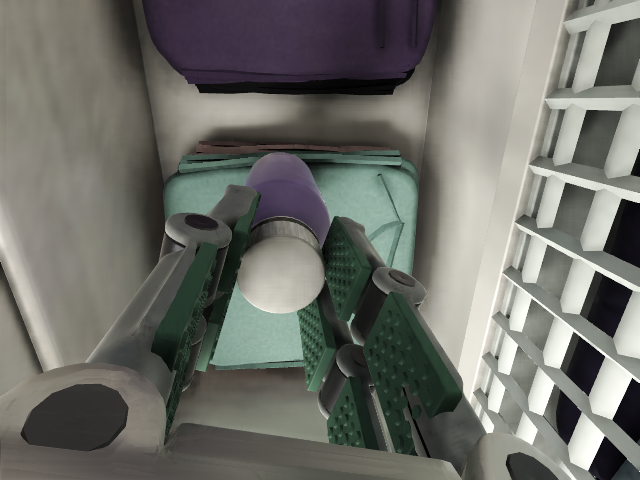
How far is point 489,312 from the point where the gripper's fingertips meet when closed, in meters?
0.106

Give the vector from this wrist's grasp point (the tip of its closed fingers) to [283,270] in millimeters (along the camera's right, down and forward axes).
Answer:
(1, -3, -3)

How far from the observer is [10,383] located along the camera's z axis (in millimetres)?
164

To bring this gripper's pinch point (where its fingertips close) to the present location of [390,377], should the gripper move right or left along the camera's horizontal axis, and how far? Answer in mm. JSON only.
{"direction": "right", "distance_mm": 31}

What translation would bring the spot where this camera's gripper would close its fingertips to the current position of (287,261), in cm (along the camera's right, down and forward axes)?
(0.3, -0.6, -0.4)

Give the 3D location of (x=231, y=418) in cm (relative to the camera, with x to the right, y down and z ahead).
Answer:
(-9.3, 18.7, 35.2)

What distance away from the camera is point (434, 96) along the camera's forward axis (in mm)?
331

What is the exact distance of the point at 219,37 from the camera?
0.258m

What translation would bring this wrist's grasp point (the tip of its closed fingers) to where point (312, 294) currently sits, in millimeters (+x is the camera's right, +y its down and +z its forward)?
(12, 7, 3)

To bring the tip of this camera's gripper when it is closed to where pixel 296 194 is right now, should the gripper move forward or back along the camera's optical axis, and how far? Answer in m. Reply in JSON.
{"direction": "forward", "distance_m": 0.029}

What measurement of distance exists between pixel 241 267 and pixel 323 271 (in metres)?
0.030

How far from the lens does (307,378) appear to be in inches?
4.52

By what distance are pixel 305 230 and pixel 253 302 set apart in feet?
0.113

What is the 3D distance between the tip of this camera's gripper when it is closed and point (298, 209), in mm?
37

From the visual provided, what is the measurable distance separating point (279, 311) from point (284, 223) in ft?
0.113

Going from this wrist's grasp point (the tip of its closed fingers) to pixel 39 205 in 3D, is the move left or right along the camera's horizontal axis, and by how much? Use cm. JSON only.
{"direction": "left", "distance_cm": 13.0}

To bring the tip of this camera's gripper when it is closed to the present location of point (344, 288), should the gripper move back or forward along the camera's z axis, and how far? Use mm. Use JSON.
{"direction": "back", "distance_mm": 21}

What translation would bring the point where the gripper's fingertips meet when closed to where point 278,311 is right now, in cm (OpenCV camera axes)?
(-0.1, 1.4, 0.4)

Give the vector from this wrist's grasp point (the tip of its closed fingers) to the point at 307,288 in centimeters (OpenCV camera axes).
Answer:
(1.0, 0.4, 0.1)

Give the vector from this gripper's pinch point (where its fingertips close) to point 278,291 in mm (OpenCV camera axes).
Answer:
(-1, 5, 1)
